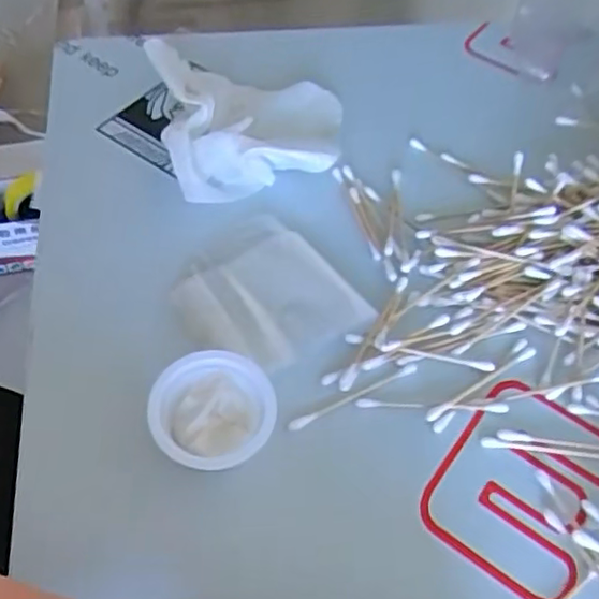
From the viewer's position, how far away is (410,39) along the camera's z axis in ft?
1.71

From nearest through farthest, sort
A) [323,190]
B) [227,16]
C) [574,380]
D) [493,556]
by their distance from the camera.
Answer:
[493,556], [574,380], [323,190], [227,16]

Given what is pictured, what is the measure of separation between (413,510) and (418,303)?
0.11 metres

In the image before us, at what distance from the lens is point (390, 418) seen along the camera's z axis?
332 mm

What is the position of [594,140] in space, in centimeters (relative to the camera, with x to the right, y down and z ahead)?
(17.6, -9.5, 42.3)

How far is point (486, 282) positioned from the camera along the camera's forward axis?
0.37 metres

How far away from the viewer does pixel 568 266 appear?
1.222ft

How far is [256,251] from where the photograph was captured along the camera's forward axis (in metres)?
0.38

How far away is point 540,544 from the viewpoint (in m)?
0.31

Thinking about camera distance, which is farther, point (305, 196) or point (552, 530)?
point (305, 196)

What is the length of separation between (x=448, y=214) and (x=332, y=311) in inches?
4.08

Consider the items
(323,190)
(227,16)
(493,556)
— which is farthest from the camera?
(227,16)

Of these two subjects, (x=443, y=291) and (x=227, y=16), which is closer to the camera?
(x=443, y=291)

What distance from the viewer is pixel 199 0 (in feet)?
1.74

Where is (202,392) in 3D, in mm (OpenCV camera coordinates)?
(-44, 42, 311)

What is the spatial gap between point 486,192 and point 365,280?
3.49 inches

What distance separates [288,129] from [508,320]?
186 millimetres

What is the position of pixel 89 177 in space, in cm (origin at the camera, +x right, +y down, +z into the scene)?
(-13.6, -7.9, 44.4)

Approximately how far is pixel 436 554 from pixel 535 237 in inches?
6.93

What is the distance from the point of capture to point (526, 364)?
0.35 m

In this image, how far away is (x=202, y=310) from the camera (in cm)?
35.4

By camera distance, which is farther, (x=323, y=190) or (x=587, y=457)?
(x=323, y=190)

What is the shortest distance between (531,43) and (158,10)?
0.27 metres
